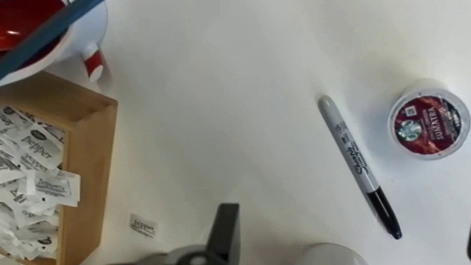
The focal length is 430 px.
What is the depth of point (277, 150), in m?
0.363
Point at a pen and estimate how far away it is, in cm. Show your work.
Location: (370, 186)
Edges: (321, 97), (398, 239)
Apparent size = √((398 - 321)² + (239 - 97)²) = 162 px
True size ≈ 13.5 cm
Distance = focal length · true size / apparent size = 430 · 13.5 / 162 = 35.8 cm
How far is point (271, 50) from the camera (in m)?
0.327
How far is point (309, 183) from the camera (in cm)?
36.9
